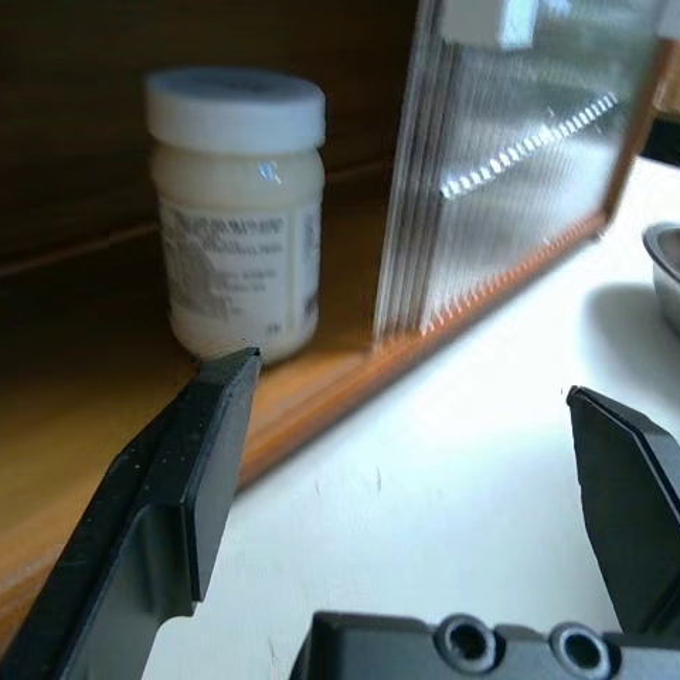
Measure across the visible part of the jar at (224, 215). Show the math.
Actual span ≈ 5.5 cm
Opposite edges: (160, 215), (319, 215)
Span in pixels = 319 − 160 = 159 px
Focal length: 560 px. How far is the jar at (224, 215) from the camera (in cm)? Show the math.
Distance = focal length × actual span / span in pixels = 560 × 5.5 / 159 = 19.4 cm
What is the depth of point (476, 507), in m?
0.209
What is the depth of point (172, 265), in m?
0.204
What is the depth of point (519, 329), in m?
0.310
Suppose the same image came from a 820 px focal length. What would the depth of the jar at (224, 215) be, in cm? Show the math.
Distance = focal length × actual span / span in pixels = 820 × 5.5 / 159 = 28.4 cm
